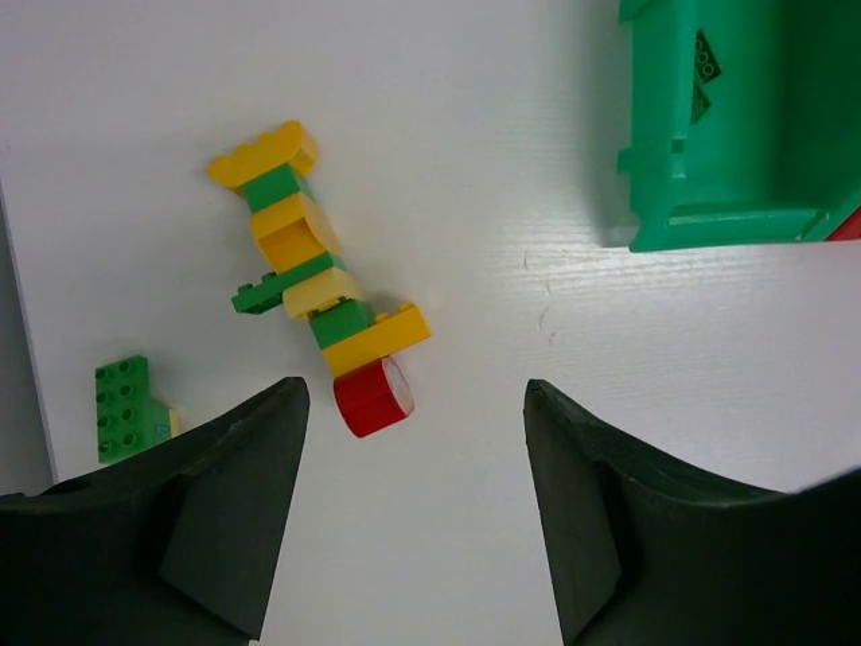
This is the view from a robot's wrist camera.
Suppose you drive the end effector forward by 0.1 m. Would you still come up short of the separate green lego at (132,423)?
no
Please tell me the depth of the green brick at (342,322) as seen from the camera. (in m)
0.311
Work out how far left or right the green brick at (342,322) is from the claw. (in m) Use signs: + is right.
-0.048
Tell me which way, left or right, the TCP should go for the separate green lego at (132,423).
left
